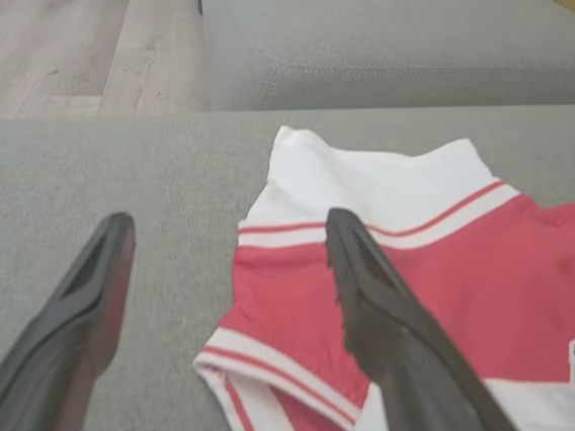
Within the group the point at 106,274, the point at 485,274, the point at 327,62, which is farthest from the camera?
the point at 327,62

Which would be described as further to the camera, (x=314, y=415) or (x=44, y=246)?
(x=44, y=246)

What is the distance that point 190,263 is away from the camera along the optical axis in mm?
249

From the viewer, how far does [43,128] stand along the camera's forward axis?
0.362m

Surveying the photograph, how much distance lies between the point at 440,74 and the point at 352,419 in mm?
520

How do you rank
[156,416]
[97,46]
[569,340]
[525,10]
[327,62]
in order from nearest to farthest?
[156,416], [569,340], [327,62], [525,10], [97,46]

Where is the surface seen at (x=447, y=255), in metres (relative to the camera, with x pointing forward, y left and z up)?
(0.260, -0.079, -0.020)

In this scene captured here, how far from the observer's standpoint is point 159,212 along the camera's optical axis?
28.0 cm

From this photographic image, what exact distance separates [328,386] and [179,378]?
0.195 ft

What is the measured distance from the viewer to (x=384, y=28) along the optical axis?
2.101 feet

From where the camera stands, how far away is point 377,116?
0.412m

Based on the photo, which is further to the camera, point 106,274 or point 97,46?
point 97,46

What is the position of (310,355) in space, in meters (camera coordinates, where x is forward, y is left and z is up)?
(0.208, -0.009, -0.057)

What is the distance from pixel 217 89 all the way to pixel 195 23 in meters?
1.009

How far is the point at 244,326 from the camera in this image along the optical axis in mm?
215

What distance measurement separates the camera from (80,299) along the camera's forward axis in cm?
7.7

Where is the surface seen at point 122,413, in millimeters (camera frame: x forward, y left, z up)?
(188, 63, -76)

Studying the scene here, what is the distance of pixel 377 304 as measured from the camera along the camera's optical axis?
0.083 m

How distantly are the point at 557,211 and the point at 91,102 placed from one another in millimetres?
1089

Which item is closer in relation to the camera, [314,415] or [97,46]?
[314,415]

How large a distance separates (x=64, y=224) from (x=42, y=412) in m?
0.225

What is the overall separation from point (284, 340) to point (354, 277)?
131 millimetres

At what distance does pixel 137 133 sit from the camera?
0.360 metres
